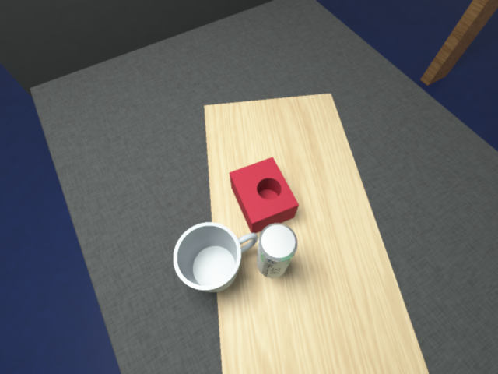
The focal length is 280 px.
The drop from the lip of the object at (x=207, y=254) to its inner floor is 86 mm.
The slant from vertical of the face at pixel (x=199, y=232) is 4 degrees.
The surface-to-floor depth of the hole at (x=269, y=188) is 46 mm.
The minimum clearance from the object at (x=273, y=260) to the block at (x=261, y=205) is 34 mm.
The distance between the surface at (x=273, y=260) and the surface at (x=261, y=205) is 130 mm.
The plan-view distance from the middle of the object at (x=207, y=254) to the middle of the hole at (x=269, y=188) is 156 mm.
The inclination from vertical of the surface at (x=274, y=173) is 90 degrees.
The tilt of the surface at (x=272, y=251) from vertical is 89 degrees.
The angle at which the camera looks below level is 63 degrees.
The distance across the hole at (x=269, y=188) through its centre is 43 mm.
